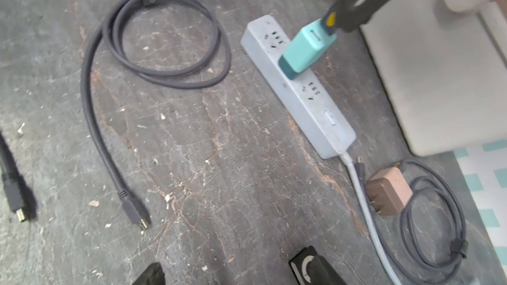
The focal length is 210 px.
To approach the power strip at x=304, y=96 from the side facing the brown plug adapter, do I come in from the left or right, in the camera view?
Right.
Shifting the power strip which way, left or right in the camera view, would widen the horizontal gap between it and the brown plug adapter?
Left.
